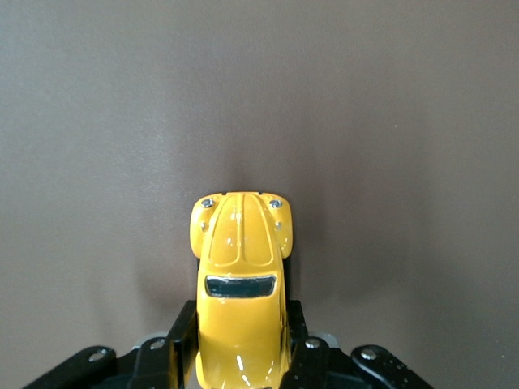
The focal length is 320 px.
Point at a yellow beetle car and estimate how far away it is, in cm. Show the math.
Location: (240, 284)
Edges: (197, 290), (285, 290)
Size in the image = 285 − 197 = 88 px
Actual size ≈ 3.6 cm
Depth = focal length × actual size ÷ size in the image = 320 × 3.6 ÷ 88 = 13.1 cm
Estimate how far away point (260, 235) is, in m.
0.132
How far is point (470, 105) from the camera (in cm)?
16.5
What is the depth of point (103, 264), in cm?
15.9
